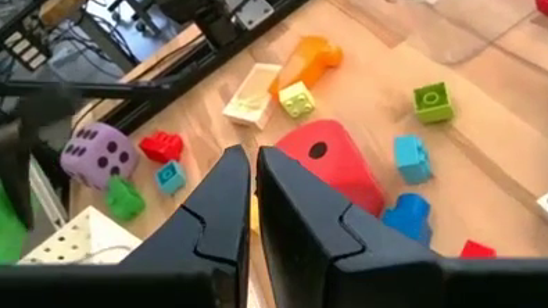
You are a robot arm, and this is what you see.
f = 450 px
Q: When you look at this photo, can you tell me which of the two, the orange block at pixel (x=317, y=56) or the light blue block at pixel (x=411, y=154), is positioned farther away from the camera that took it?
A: The orange block.
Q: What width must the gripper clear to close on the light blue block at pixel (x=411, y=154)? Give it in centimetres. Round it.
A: Approximately 3 centimetres.
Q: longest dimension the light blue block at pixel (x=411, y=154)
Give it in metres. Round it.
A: Approximately 0.04 metres.
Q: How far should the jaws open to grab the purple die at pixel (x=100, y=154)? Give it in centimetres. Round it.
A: Approximately 10 centimetres.
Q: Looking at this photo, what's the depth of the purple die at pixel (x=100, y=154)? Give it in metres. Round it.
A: Approximately 0.64 metres.
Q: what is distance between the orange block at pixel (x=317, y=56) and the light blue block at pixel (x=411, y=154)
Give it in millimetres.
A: Approximately 204 millimetres.
